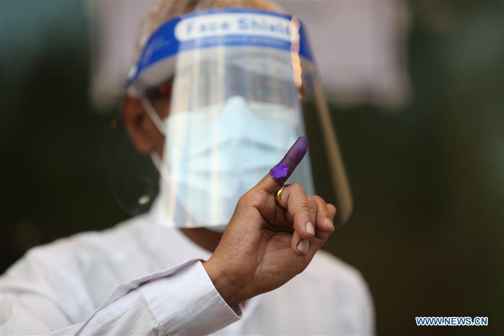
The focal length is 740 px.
Next, the distance between the face shield at (233, 113) and the blue headband at (222, 33). Reply in plain English. -> My estimate is 8.6 cm.
Work out how far the blue headband is from the camera's viewpoint. Reply in plain English. -> About 77.5 cm.
Compute the depth of the blue surgical mask at (223, 157) in camera coordinates. Reply in plain English. -> It's about 74.6 cm away.
What distance separates the face shield from the camera? Reply in plain English. -> Close to 75.8 cm.
At what distance from the camera does the spot at (132, 176) appear? Reply in plain English. -> Depth: 83.1 cm.
Where along the depth axis is the spot at (132, 131), counting from the camera? Reply in plain English. -> Approximately 89.0 cm.
Depth reading at the spot at (71, 260)? Reply in plain English. -> About 80.7 cm.
Please report the distance between the lens and the spot at (255, 169). Reply in plain English. -> I'd say 74.4 cm.
